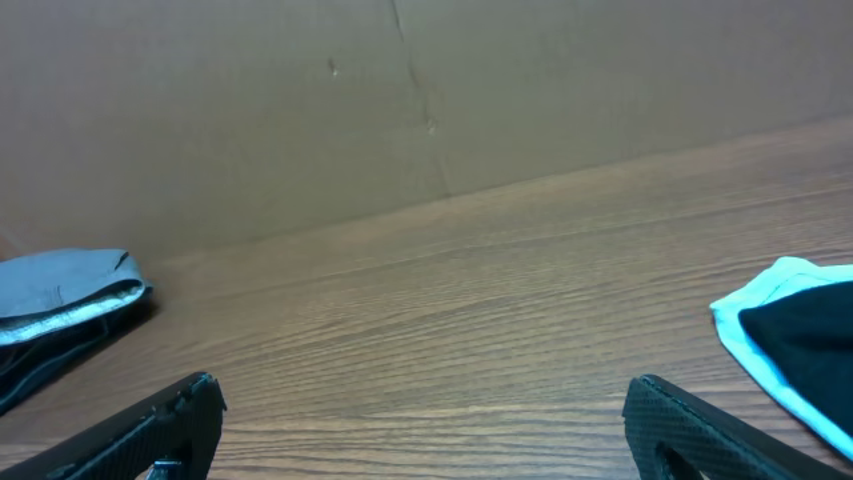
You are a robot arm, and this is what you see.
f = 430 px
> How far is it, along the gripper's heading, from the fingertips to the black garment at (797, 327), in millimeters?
About 147 mm along the axis.
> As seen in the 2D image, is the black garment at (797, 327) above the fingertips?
Yes.
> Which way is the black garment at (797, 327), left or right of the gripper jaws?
The black garment at (797, 327)? right.
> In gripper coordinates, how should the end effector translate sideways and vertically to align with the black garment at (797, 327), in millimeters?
Move the gripper 230 mm right and 88 mm down.
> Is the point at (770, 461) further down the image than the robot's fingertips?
Yes.
